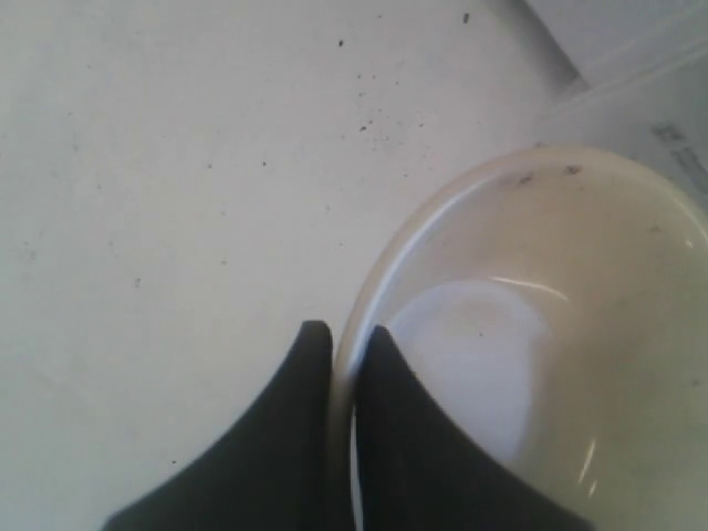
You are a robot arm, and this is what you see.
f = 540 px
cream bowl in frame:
1
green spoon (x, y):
green spoon not found
